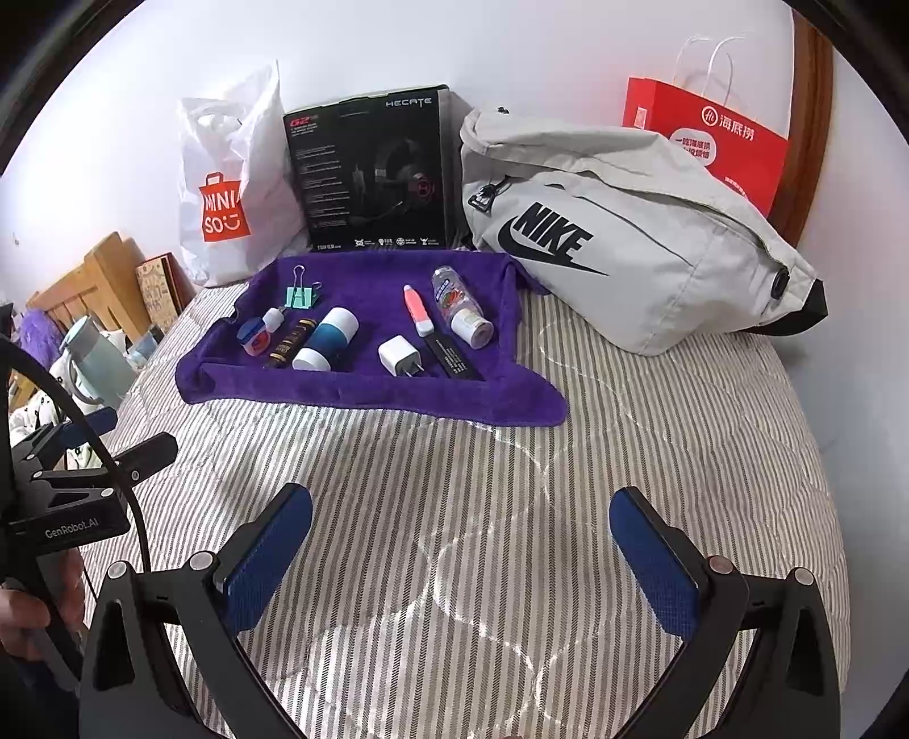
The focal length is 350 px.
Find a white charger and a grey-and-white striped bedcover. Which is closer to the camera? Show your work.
White charger: pixel (399, 357), depth ≈ 29.9 cm
Grey-and-white striped bedcover: pixel (459, 591), depth ≈ 20.3 cm
Compare the depths: 20.3 < 29.9
Closer to the camera: grey-and-white striped bedcover
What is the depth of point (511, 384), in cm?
26.5
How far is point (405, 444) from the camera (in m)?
0.278
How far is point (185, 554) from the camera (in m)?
0.205
